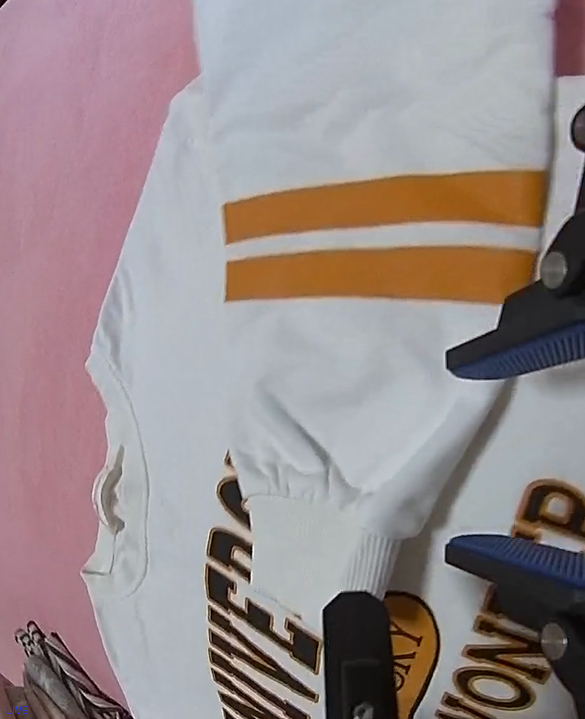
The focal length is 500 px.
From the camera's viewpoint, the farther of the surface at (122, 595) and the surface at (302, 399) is the surface at (122, 595).
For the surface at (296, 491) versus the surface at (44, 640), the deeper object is the surface at (44, 640).
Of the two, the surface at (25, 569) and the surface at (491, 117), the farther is the surface at (25, 569).
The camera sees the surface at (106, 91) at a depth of 13.1 in.
